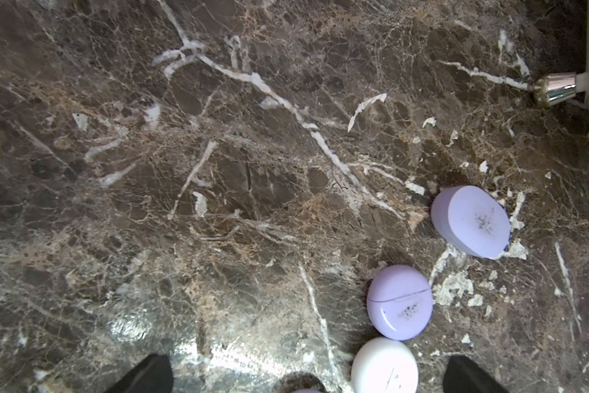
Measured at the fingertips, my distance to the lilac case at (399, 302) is 4.9 in.
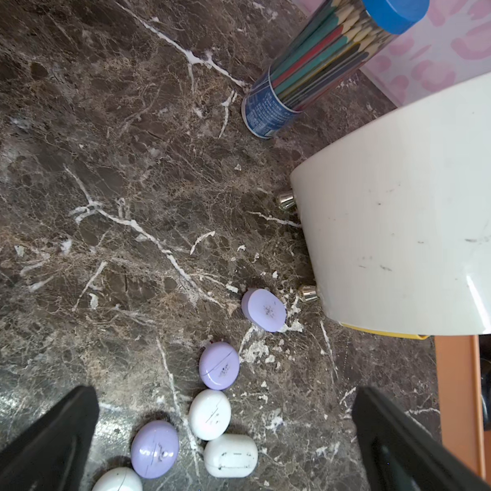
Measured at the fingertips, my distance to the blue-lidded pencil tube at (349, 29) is 10.9 in.
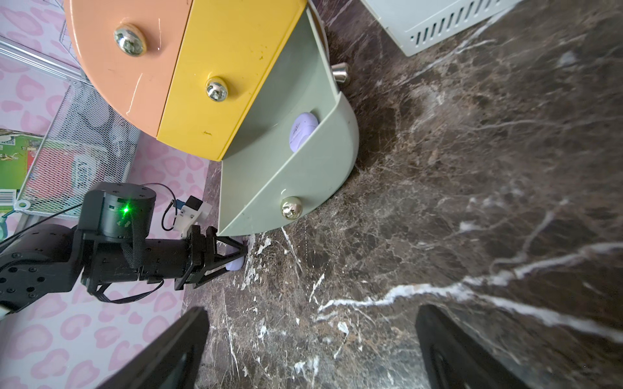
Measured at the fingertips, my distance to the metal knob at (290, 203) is 5.0 in.
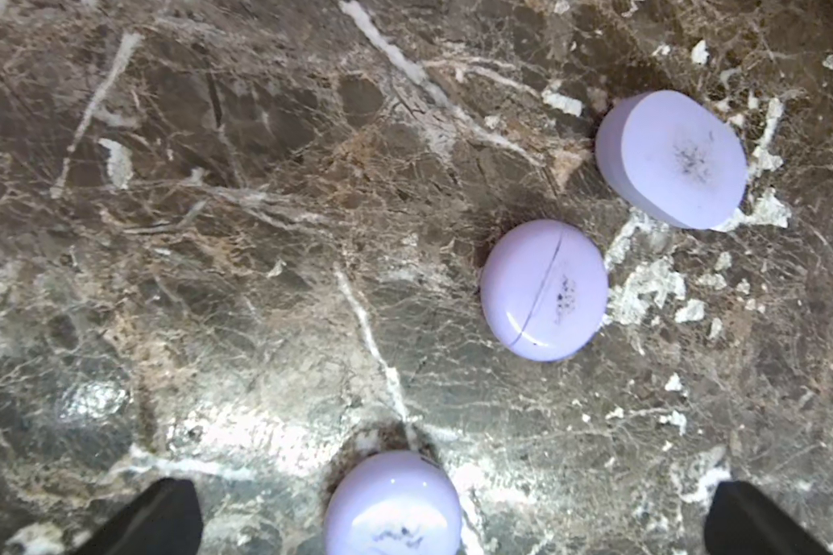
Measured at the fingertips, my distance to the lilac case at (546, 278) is 4.3 in.
